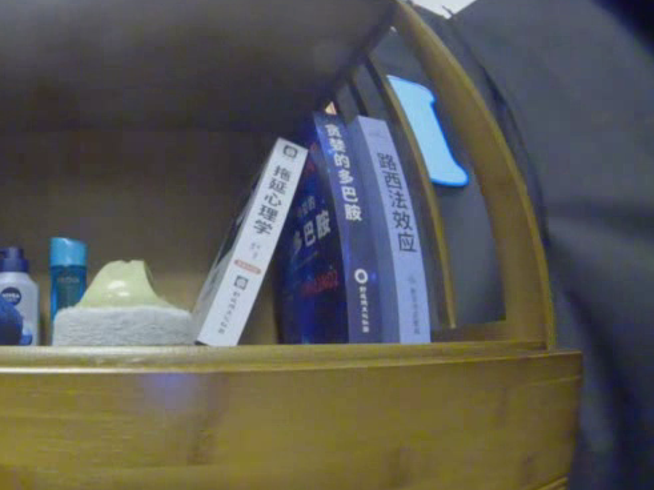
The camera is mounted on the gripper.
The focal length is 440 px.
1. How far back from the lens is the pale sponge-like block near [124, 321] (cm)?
17.7 centimetres
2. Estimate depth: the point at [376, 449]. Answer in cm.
16.7 centimetres
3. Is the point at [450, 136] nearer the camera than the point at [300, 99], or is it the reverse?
the point at [300, 99]
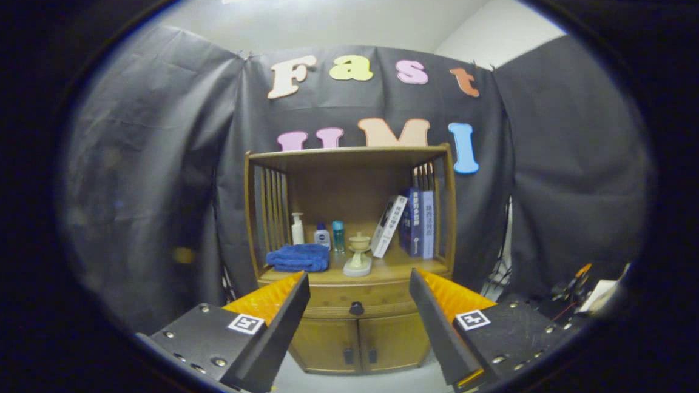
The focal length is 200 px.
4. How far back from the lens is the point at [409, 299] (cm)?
45.8 centimetres
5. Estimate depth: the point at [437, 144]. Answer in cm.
90.8 centimetres
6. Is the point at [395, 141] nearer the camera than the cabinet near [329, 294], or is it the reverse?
the cabinet near [329, 294]
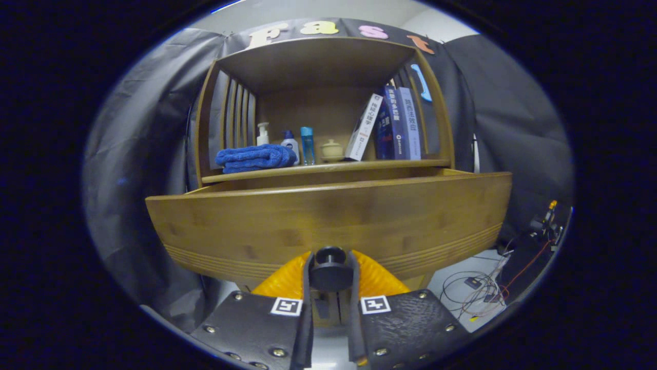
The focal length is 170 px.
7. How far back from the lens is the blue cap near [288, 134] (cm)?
53.6 centimetres
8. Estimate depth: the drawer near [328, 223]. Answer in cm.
14.2 centimetres
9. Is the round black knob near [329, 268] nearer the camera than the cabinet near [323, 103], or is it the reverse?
the round black knob
